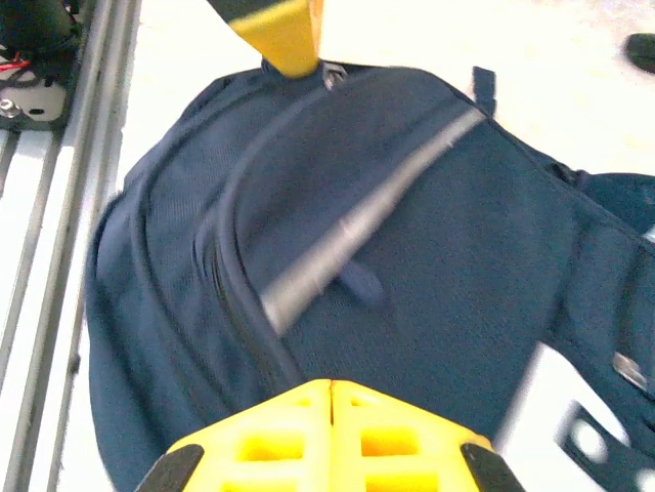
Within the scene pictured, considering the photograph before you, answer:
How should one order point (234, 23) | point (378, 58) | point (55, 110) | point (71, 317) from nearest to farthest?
point (234, 23) < point (71, 317) < point (55, 110) < point (378, 58)

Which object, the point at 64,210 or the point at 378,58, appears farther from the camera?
the point at 378,58

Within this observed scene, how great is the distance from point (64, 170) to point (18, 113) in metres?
0.06

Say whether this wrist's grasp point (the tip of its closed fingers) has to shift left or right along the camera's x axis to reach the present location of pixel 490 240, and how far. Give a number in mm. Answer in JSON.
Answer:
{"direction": "right", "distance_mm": 92}

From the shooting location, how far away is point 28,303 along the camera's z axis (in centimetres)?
24.8

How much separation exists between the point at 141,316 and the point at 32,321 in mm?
128

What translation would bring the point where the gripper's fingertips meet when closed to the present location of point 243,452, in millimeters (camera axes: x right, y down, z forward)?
(-15, -1, -26)

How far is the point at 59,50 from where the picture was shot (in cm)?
33.8

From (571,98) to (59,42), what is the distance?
516mm

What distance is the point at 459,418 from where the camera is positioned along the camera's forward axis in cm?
18.1

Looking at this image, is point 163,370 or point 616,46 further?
point 616,46

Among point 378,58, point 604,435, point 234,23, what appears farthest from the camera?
point 378,58

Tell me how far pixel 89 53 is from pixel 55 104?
2.88 inches

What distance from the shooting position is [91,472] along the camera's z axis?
211mm

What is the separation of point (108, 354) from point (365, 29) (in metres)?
0.43

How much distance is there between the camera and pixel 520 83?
0.45 meters

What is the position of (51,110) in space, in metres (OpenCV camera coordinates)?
(-0.216, -0.110, 0.312)

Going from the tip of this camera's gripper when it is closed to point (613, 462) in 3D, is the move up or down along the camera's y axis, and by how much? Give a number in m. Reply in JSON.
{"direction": "down", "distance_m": 0.064}

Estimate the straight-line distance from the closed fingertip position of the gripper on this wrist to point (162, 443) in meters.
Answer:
0.10

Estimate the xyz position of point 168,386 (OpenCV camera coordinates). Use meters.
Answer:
(-0.064, 0.055, 0.160)

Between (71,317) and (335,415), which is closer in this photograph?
(335,415)

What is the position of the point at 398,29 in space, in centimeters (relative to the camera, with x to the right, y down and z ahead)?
(8.2, -25.5, 46.1)

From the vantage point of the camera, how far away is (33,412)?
0.22 m

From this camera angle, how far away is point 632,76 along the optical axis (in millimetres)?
499

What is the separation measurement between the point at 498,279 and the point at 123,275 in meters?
0.19

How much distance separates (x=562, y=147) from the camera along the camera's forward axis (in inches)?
16.05

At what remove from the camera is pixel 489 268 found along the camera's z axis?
22.0 centimetres
